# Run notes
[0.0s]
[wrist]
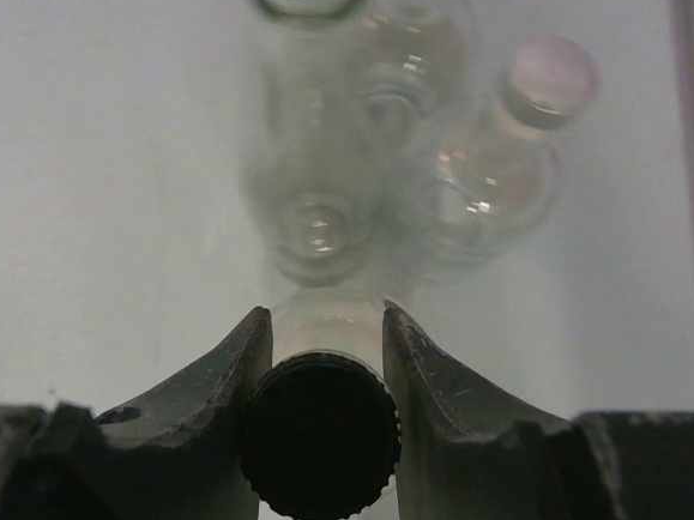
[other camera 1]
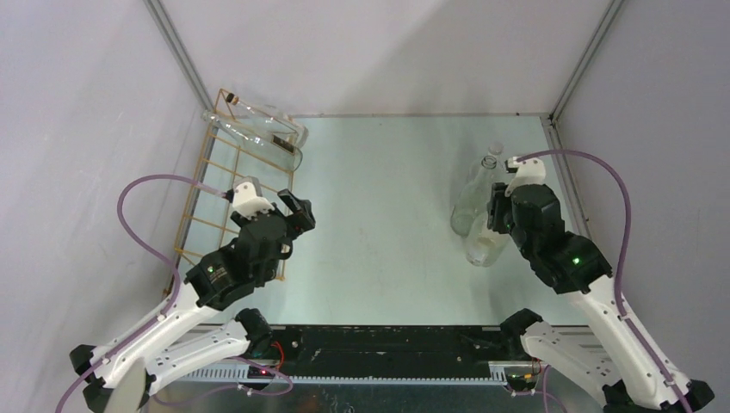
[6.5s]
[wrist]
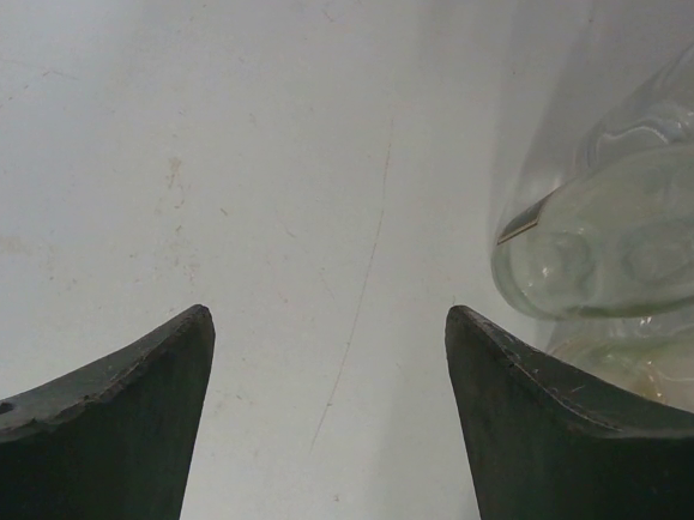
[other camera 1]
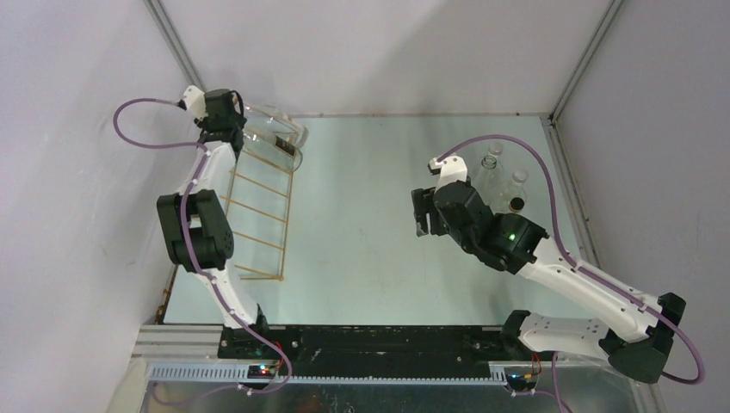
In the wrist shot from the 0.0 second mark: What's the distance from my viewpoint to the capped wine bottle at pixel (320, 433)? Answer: About 8.9 cm from the camera.
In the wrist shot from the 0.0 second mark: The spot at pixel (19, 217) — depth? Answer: It's about 40.9 cm away.
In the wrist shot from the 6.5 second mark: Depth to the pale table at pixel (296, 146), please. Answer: Close to 40.4 cm.
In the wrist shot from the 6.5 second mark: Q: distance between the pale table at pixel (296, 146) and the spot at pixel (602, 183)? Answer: They're about 23.2 cm apart.
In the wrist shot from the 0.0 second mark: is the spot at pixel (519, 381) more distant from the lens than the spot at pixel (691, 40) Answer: no
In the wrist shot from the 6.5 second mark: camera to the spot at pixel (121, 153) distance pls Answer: Estimated at 40.3 cm.
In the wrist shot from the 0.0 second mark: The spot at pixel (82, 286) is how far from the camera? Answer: Depth: 40.0 cm.
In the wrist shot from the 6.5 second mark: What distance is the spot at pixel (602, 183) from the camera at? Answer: About 24.6 cm.
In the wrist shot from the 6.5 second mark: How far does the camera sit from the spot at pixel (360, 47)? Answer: Estimated at 41.6 cm.
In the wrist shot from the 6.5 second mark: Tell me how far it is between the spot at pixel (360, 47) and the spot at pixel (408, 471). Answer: Roughly 32.8 cm in a straight line.
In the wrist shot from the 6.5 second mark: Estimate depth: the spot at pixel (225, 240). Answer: 39.4 cm or so.
